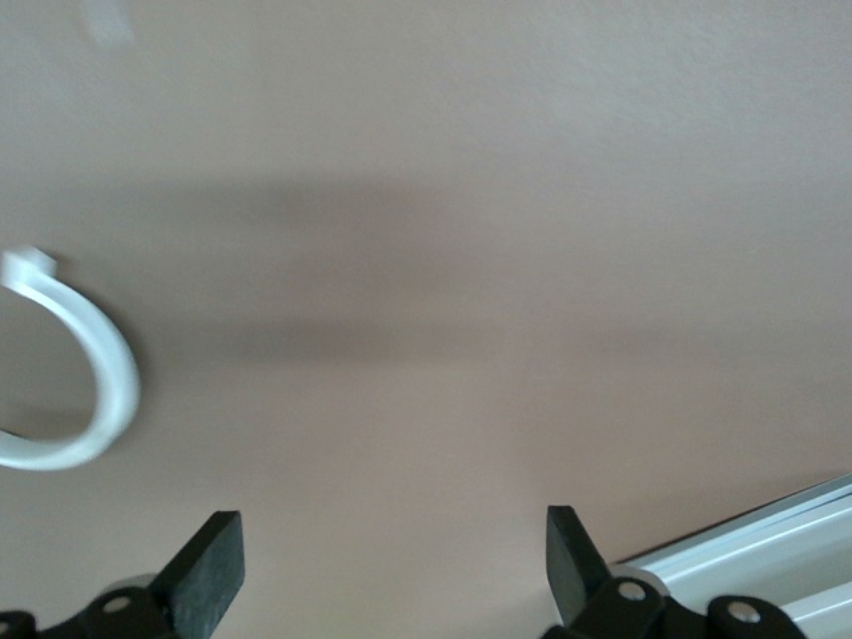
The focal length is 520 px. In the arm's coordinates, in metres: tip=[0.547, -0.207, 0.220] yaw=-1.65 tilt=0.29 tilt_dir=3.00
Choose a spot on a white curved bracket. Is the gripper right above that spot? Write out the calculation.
White curved bracket: pixel (28, 269)
Where the gripper would land: (420, 295)
Gap right in the picture ≈ -0.270 m
Gap up in the picture ≈ 0.028 m
Picture right, in the arm's axes = (cos(yaw), sin(yaw)) = (cos(-1.65), sin(-1.65)) = (-0.079, -0.997)
Picture up, in the arm's axes = (-sin(yaw), cos(yaw)) = (0.997, -0.079)
Move = gap right × picture right + gap up × picture up = -0.270 × (-0.079, -0.997) + 0.028 × (0.997, -0.079) = (0.049, 0.267) m
Target = tip + move = (0.547, -0.207) + (0.049, 0.267) = (0.596, 0.060) m
Length of the move = √(0.049² + 0.267²) = 0.271 m
Lined up (within 0.02 m)? 0.271 ≥ 0.02, so no
